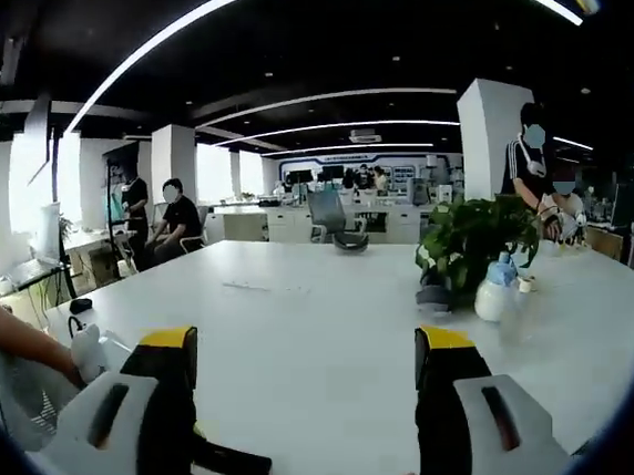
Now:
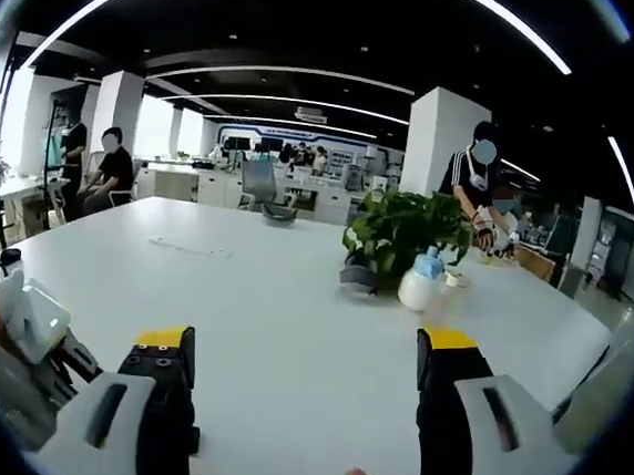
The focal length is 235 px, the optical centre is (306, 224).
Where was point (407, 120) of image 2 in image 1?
[457, 120]
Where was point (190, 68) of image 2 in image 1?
[236, 111]
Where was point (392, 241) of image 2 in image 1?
[463, 254]
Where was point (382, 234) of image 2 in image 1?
[453, 248]
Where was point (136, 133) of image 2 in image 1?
[197, 181]
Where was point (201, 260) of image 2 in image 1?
[277, 298]
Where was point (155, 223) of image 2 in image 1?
[228, 266]
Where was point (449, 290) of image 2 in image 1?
[523, 297]
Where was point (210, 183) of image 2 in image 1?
[278, 220]
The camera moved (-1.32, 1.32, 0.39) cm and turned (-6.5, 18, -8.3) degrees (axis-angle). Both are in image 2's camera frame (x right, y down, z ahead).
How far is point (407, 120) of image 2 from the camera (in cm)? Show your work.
In image 1: (457, 120)
Lens distortion: too large to triangulate
Estimated depth ≈ 449.9 cm
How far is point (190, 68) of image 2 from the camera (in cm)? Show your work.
In image 1: (236, 111)
Lens distortion: too large to triangulate
Estimated depth ≈ 310.0 cm
